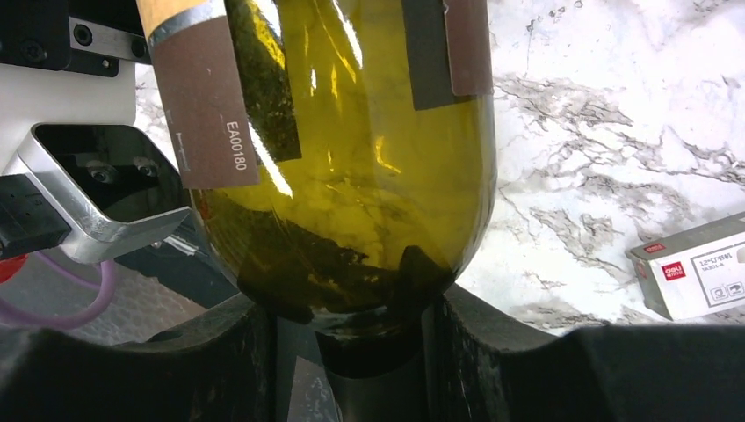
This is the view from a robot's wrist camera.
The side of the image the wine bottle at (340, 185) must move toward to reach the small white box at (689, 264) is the right.
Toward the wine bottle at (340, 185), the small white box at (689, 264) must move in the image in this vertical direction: up.
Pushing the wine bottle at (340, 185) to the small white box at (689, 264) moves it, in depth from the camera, farther
